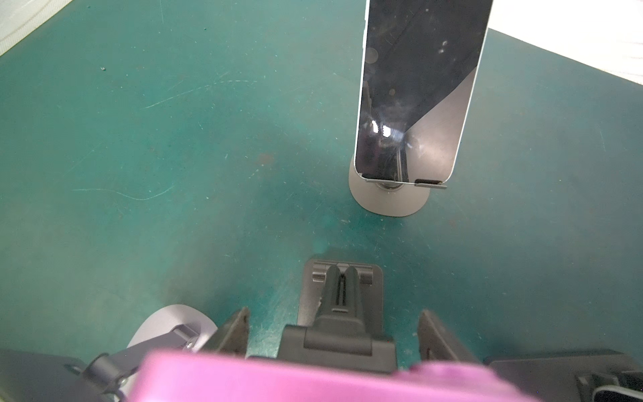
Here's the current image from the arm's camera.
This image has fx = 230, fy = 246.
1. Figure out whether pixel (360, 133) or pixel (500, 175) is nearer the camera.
The nearer one is pixel (360, 133).
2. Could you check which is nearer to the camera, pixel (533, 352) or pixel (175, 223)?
The closer one is pixel (533, 352).
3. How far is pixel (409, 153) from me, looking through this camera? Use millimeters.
That's 159 millimeters.
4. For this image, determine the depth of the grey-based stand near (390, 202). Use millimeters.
Approximately 223 millimeters.
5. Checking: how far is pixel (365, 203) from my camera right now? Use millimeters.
224 millimeters from the camera.
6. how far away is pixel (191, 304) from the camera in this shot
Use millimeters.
About 199 millimeters from the camera.
